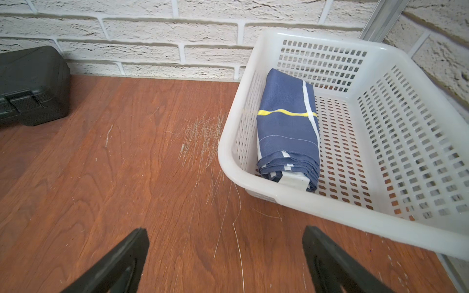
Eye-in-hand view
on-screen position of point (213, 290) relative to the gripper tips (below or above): below
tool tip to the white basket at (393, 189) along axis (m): 0.122
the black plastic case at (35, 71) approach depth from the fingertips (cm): 26.1
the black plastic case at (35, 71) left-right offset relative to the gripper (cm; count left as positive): +35.9
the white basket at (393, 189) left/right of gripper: right
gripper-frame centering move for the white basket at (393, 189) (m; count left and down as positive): [-0.233, +0.070]
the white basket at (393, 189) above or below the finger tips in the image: above
